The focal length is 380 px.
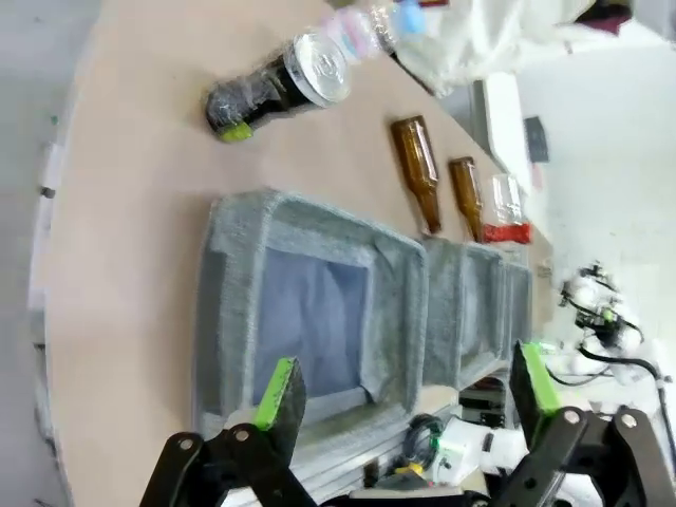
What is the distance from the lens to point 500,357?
2.450 feet

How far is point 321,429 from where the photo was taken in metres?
0.372

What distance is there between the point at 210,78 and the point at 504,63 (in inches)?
23.99

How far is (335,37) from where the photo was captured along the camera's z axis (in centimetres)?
31.3

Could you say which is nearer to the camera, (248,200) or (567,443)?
(567,443)

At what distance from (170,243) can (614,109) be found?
2.935 meters

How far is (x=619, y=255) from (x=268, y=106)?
3.318 m

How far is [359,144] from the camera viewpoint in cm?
50.5

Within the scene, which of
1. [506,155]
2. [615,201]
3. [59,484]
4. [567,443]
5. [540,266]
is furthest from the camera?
[615,201]

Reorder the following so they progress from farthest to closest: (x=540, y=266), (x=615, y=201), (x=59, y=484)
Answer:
1. (x=615, y=201)
2. (x=540, y=266)
3. (x=59, y=484)

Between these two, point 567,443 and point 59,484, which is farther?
point 59,484

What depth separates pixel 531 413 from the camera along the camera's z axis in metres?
0.099

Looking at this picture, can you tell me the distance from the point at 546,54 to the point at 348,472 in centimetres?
93.1

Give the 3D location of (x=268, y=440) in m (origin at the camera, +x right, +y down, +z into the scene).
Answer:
(-0.019, 0.050, 0.097)

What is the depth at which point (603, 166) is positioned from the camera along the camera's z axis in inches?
104.54

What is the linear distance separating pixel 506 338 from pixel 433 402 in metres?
0.240

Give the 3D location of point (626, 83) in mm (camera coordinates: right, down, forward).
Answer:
(1832, -1115, 1749)

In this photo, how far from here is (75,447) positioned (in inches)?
8.30

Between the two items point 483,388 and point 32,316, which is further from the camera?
point 483,388

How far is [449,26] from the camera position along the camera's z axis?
579 millimetres

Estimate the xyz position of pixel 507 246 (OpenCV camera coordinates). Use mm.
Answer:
(524, -40, 1111)

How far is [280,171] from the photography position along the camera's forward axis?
0.390 metres

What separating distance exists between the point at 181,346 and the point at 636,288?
337.2 cm
